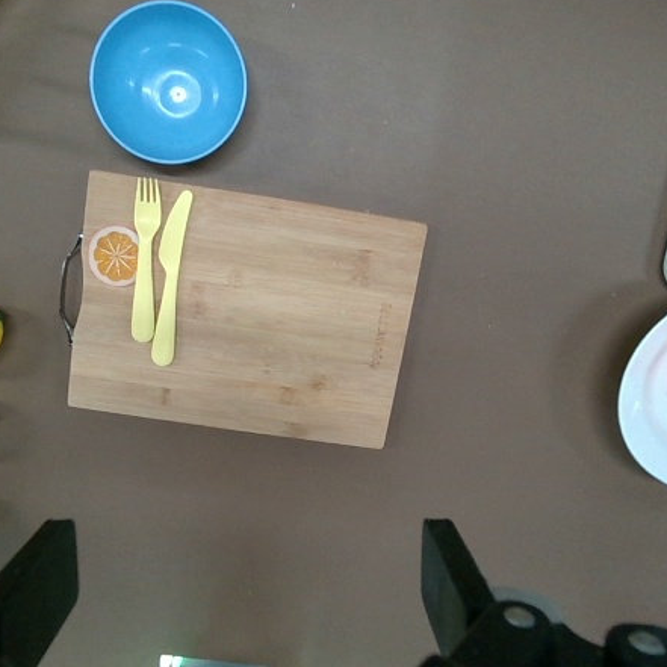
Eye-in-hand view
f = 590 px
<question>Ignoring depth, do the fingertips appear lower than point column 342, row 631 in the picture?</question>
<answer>No.</answer>
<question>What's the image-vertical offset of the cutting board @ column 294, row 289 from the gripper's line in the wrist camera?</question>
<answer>Up: 4.6 cm.</answer>
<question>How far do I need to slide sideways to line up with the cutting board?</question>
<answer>Right: 1.6 cm.</answer>
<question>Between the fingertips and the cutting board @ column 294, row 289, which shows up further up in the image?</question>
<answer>The cutting board @ column 294, row 289.</answer>
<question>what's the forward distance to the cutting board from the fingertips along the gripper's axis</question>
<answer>Around 42.0 cm.</answer>
